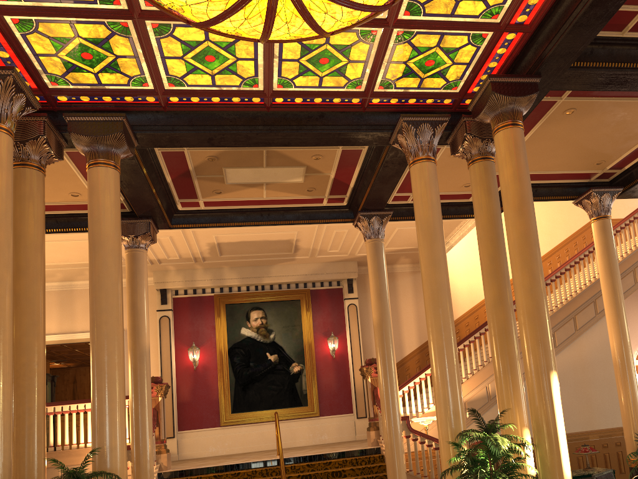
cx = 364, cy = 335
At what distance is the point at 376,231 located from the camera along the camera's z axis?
10114 mm

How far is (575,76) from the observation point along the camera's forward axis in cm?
645

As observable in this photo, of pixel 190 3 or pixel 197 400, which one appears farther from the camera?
pixel 197 400

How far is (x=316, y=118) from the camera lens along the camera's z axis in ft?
23.2

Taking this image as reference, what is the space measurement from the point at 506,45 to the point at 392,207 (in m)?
4.63

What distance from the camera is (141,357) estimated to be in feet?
29.8

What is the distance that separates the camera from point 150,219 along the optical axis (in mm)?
9290

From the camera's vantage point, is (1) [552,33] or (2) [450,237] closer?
(1) [552,33]

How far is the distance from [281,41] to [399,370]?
10497 millimetres

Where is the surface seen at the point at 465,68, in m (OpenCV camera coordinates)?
(1.22, -3.23, 6.56)

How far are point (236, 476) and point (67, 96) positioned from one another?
6478 mm

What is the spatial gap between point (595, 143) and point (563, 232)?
320 inches

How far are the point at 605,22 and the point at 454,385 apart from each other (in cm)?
417

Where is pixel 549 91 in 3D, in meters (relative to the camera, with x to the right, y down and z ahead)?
(2.28, -3.03, 6.71)

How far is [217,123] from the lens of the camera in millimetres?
6845

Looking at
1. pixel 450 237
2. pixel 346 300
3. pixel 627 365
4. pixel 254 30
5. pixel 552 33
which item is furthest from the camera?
pixel 346 300

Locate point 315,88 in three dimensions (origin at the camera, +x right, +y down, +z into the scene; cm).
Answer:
(-61, -303, 663)

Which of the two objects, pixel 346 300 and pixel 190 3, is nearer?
pixel 190 3

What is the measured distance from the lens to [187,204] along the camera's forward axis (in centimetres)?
967

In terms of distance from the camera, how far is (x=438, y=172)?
9425mm

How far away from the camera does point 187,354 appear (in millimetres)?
13973

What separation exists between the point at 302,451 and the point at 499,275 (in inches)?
259

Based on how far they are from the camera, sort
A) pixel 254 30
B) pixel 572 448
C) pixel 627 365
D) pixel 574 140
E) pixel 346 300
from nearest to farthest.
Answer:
pixel 254 30
pixel 574 140
pixel 627 365
pixel 572 448
pixel 346 300
